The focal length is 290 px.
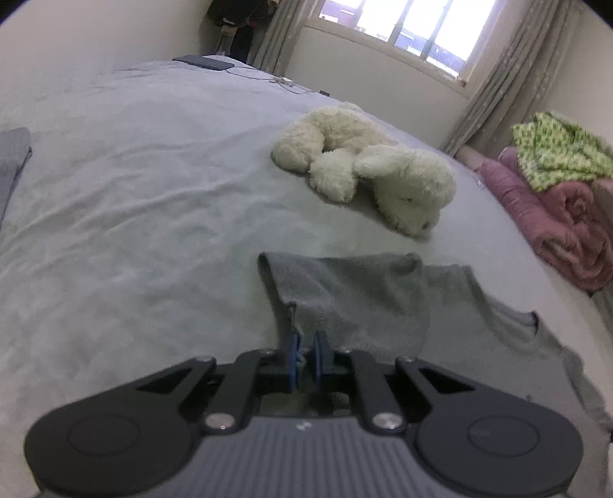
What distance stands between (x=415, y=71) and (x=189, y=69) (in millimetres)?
1705

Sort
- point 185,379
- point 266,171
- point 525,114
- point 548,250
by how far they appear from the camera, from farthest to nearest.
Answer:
point 525,114, point 548,250, point 266,171, point 185,379

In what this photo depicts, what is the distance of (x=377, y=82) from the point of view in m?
1.783

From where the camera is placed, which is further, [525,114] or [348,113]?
[525,114]

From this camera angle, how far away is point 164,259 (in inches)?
8.14

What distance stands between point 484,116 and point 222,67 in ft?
5.949

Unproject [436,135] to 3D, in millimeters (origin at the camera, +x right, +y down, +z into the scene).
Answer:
(1044, -1067, 1885)

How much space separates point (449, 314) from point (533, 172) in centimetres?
85.0

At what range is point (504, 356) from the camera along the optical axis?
27.2cm

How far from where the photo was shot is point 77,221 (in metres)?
0.197

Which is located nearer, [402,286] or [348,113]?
[402,286]

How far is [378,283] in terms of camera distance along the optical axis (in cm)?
25.0

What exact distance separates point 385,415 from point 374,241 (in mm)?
287

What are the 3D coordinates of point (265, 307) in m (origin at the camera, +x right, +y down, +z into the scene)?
(-0.027, 0.026, 0.212)

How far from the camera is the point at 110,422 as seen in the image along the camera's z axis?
5.3cm

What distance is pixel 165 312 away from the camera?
177 millimetres

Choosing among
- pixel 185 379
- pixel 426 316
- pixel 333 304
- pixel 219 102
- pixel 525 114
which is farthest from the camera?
pixel 525 114

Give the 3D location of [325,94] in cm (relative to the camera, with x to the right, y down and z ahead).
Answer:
(18.1, -138.6, 192.8)

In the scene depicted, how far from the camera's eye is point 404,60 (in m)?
1.626

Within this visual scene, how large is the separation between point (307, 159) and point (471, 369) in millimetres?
333

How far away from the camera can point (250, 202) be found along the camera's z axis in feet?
0.983

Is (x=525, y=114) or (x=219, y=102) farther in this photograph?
(x=525, y=114)

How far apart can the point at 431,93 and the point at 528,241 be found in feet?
5.374
